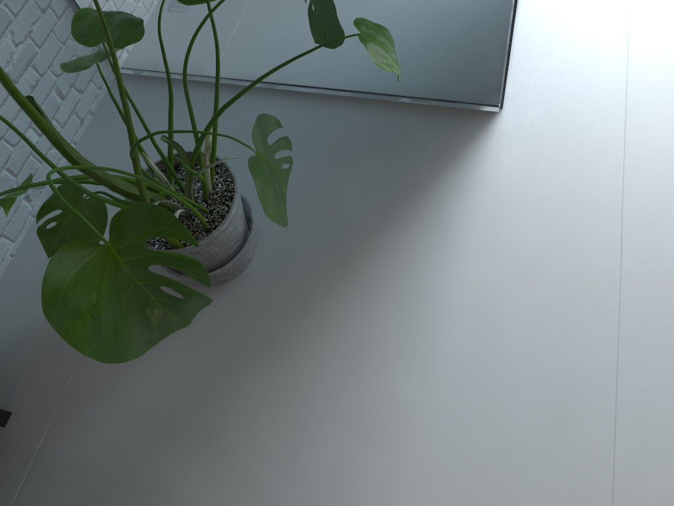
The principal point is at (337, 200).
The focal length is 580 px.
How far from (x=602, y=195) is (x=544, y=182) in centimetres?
16

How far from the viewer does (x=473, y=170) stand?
1727mm

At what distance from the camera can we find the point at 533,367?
1419 mm

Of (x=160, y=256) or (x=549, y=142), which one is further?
(x=549, y=142)

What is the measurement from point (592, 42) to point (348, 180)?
931 mm

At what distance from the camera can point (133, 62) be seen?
6.92ft

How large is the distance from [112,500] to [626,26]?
6.73 ft

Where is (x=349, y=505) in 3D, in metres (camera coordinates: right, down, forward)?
(0.03, 0.69, 1.33)

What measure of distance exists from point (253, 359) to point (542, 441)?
73cm

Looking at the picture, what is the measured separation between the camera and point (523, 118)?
1795mm

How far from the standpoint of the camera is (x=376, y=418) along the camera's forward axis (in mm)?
1417

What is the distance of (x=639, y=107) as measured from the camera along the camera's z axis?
1.75 metres

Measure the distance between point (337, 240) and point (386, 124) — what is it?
0.43 meters

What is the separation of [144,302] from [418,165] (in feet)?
3.54

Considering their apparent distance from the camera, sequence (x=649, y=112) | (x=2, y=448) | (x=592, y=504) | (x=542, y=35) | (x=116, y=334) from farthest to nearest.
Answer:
1. (x=542, y=35)
2. (x=649, y=112)
3. (x=2, y=448)
4. (x=592, y=504)
5. (x=116, y=334)

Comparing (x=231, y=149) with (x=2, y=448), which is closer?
(x=2, y=448)

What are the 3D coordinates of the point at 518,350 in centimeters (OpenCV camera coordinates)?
(45, 37, 145)

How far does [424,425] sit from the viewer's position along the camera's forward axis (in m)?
1.39

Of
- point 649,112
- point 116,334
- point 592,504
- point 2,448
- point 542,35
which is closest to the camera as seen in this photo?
point 116,334

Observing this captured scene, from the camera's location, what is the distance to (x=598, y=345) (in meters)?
1.42

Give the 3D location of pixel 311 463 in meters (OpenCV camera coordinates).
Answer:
(-0.06, 0.63, 1.39)

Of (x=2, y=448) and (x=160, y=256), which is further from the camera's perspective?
(x=2, y=448)

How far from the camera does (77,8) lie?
6.31 ft
